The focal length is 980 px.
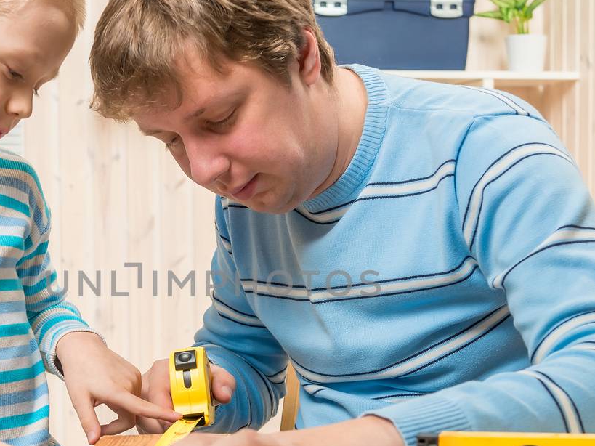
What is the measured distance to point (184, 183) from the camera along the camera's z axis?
293 cm

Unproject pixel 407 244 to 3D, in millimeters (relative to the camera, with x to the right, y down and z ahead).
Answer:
(123, 25, 1117)

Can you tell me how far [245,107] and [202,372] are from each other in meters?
0.29

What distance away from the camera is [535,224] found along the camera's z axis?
99cm

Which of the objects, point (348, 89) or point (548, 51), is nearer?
point (348, 89)

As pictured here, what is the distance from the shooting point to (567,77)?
9.69 ft

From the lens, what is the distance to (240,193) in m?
1.09

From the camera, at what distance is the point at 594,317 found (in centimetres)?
91

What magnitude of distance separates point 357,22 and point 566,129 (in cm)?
75

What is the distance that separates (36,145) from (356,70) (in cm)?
177

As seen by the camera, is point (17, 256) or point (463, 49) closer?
point (17, 256)

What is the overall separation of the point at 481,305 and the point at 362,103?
0.92ft

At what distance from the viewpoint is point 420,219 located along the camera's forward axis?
1.11 m

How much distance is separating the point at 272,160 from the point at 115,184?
1900mm

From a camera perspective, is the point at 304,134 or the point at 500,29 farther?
the point at 500,29

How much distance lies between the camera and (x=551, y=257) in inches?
37.9

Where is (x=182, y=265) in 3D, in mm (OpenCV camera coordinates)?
(-344, 127, 2928)

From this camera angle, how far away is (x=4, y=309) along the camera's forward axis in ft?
3.74

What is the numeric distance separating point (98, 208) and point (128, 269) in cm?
20

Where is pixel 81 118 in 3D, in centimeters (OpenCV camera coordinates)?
(-63, -31, 285)

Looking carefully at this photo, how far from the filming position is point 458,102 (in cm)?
115
